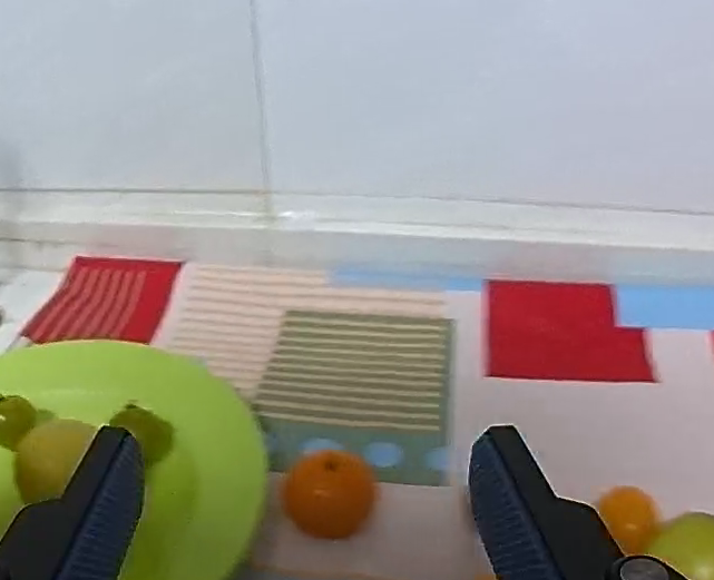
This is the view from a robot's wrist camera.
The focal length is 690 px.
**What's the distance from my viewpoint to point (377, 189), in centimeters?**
Roughly 45.2 centimeters from the viewpoint.

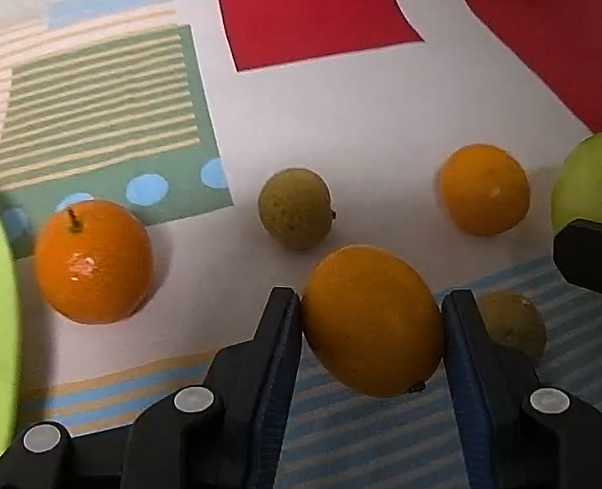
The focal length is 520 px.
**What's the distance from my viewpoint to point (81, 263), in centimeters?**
Roughly 14.6 centimeters from the viewpoint.

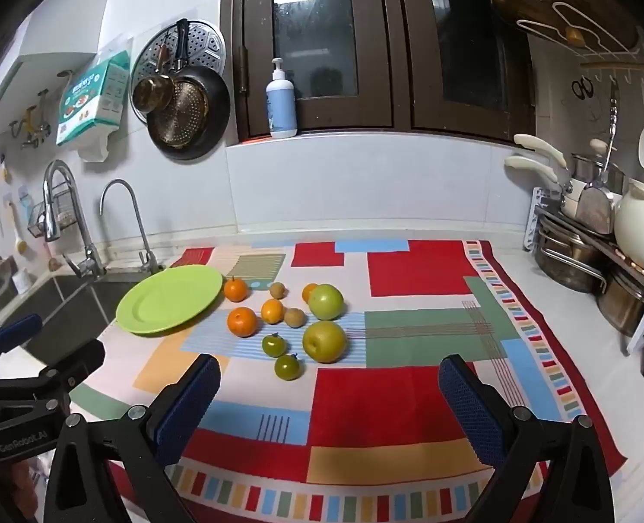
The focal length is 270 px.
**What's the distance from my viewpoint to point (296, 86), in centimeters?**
Roughly 52.5 centimeters from the viewpoint.

